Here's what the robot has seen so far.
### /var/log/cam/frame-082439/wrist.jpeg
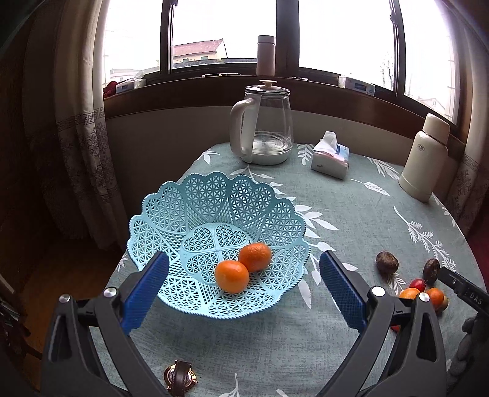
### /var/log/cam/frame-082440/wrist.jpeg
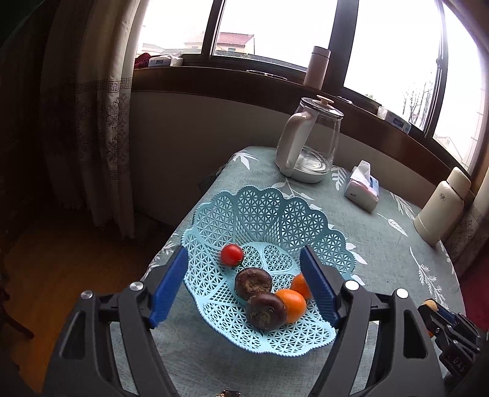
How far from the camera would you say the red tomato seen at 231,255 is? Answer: The distance between the lens and the red tomato seen at 231,255 is 21.3 centimetres.
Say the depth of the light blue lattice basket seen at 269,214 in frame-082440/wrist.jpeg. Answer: By my estimate, the light blue lattice basket seen at 269,214 in frame-082440/wrist.jpeg is 27.7 centimetres from the camera.
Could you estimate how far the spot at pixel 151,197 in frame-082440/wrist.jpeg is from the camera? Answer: The spot at pixel 151,197 in frame-082440/wrist.jpeg is at a depth of 96.5 centimetres.
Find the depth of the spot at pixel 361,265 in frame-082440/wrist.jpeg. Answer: Relative to the camera, the spot at pixel 361,265 in frame-082440/wrist.jpeg sits at a depth of 26.6 centimetres.
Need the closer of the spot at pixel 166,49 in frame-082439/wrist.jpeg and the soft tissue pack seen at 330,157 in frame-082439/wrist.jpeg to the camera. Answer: Of the spot at pixel 166,49 in frame-082439/wrist.jpeg and the soft tissue pack seen at 330,157 in frame-082439/wrist.jpeg, the lower depth value goes to the soft tissue pack seen at 330,157 in frame-082439/wrist.jpeg.
